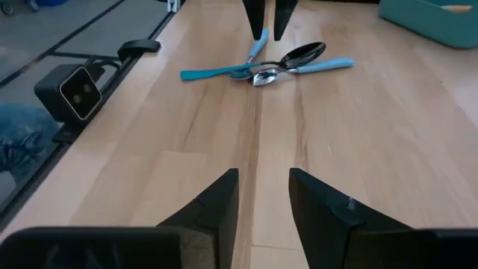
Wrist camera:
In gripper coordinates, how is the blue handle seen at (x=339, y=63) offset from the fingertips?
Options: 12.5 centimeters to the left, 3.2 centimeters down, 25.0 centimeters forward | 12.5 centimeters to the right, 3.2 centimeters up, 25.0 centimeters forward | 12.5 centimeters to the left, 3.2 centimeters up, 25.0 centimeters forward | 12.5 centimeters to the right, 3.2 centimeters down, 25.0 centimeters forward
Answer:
12.5 centimeters to the right, 3.2 centimeters up, 25.0 centimeters forward
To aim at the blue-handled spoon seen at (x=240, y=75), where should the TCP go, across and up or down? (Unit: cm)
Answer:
1.2 centimeters to the left, 1.9 centimeters up.
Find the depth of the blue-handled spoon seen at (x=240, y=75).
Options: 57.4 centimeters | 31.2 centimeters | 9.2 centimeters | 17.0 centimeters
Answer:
31.2 centimeters
